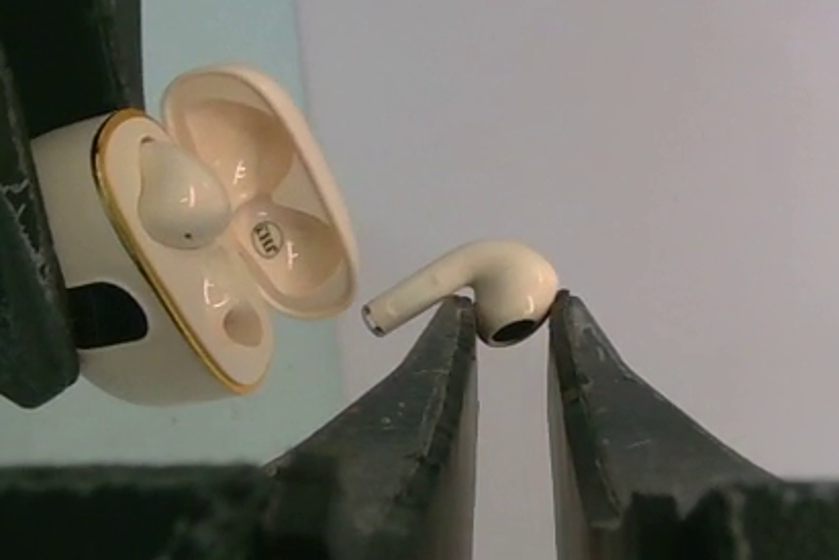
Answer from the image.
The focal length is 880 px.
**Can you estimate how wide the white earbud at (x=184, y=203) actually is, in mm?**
13 mm

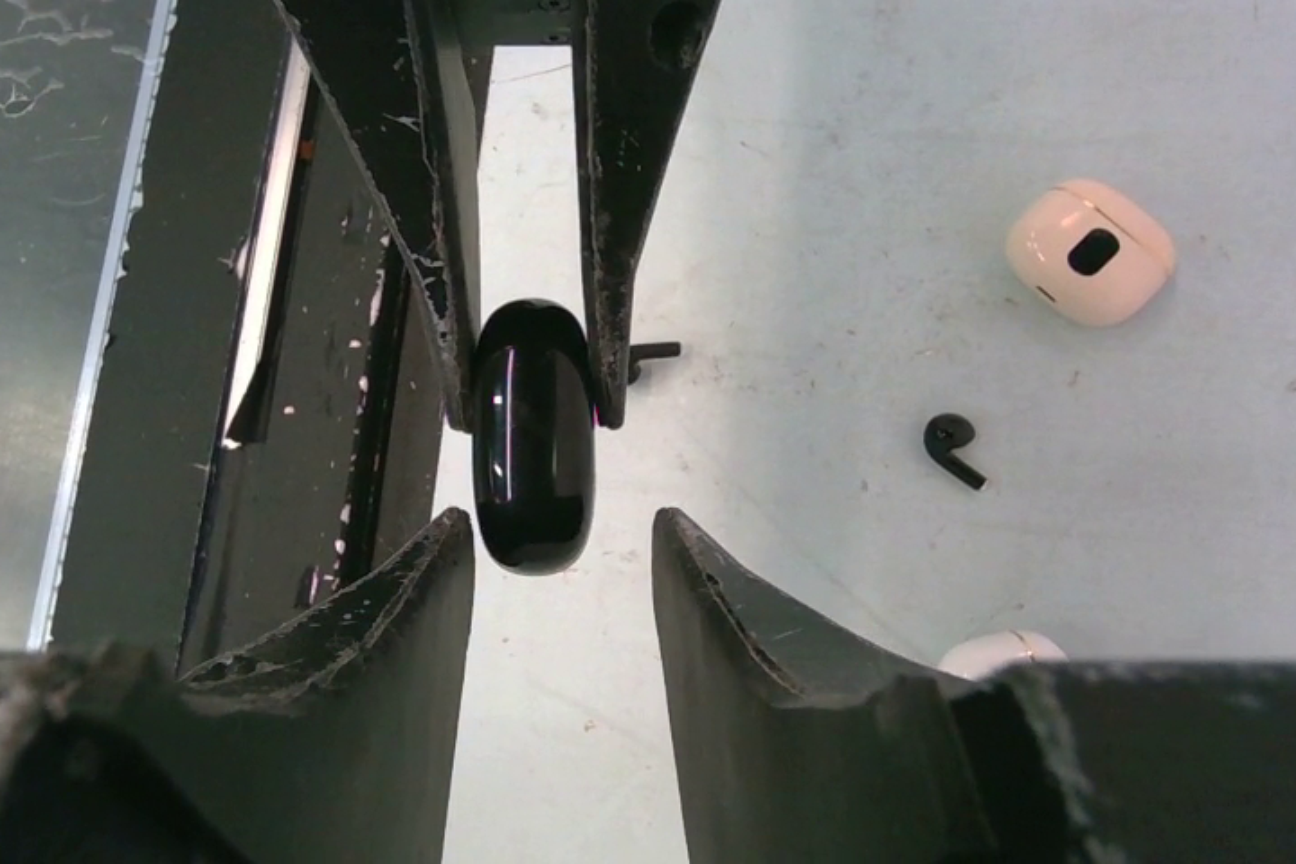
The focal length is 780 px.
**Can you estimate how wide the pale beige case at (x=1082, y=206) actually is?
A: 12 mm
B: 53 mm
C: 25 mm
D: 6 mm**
B

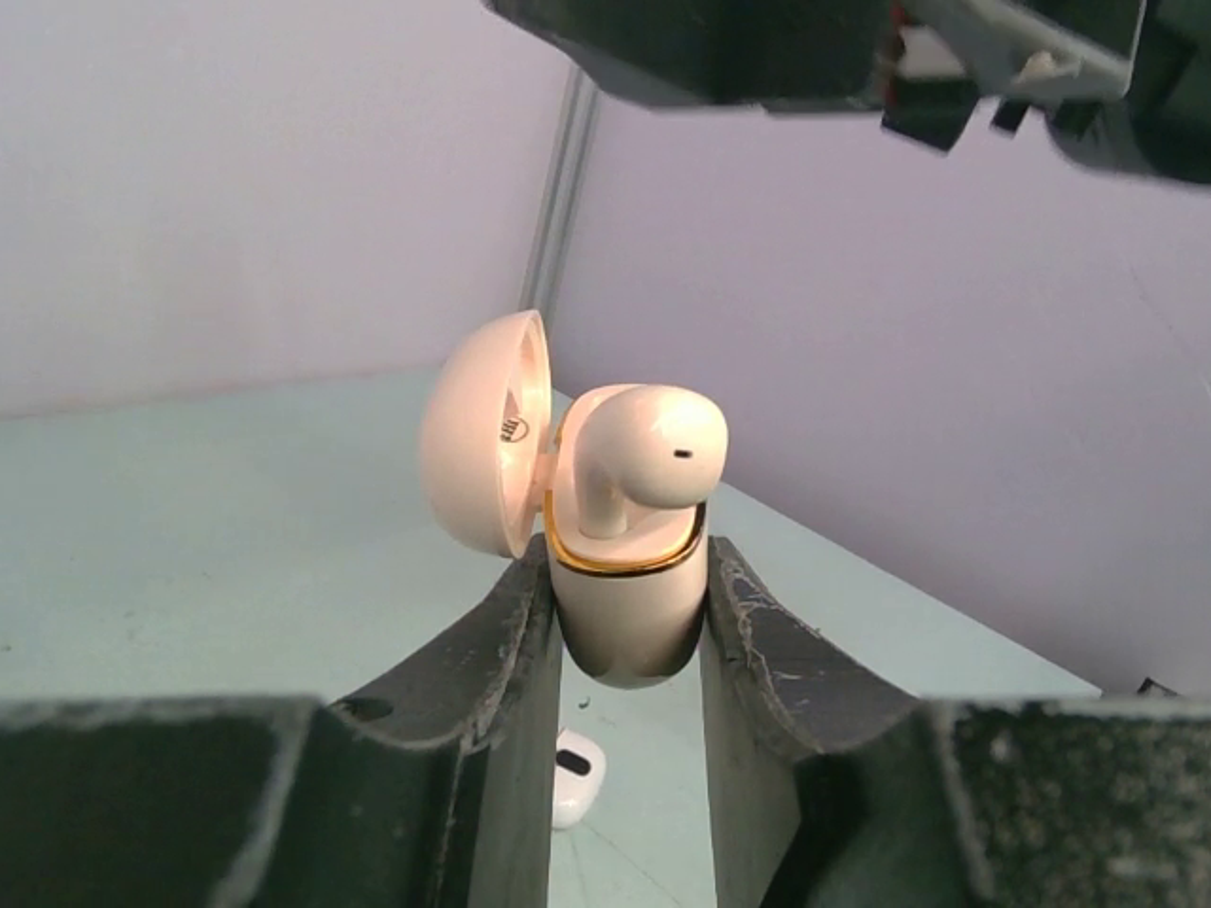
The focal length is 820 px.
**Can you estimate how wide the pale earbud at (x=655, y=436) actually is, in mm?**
18 mm

